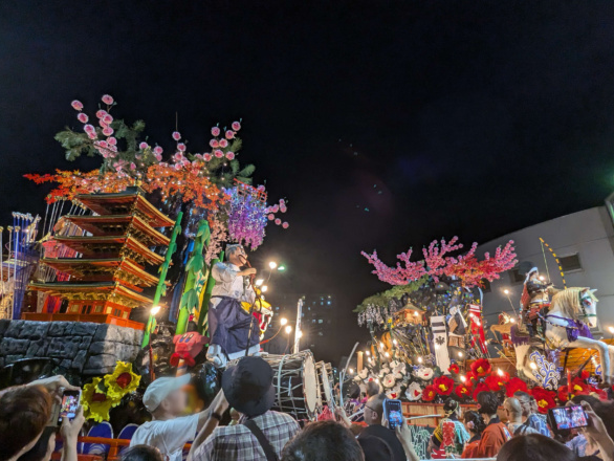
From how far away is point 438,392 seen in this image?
7847mm

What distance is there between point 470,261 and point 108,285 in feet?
55.4

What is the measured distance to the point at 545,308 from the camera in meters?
6.59

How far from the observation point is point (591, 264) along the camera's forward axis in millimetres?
16268

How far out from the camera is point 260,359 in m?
2.61

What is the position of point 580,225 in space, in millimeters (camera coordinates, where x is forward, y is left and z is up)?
(17071, -15954, 252)

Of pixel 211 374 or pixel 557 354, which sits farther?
pixel 557 354

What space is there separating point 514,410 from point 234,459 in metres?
4.48

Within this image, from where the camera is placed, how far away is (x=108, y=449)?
4.03 meters

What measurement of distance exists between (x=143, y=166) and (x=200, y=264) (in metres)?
4.43

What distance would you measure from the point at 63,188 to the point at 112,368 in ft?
25.7

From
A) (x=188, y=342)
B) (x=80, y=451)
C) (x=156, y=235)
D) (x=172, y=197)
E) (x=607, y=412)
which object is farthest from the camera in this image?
(x=172, y=197)

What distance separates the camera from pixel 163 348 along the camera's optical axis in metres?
6.40

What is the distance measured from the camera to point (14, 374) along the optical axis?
16.2ft

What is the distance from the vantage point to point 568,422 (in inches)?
93.8

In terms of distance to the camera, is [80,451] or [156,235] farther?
[156,235]

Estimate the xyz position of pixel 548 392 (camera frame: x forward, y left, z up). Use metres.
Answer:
(5.87, -4.88, -3.27)

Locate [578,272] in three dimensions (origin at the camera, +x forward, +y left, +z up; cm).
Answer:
(1663, -1548, -243)

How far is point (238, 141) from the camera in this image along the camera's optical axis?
13.2 meters

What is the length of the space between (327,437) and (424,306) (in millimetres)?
15939

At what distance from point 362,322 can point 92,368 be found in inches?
723

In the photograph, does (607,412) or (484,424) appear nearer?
(607,412)

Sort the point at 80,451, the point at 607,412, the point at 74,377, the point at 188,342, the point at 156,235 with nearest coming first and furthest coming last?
the point at 607,412 → the point at 80,451 → the point at 74,377 → the point at 188,342 → the point at 156,235
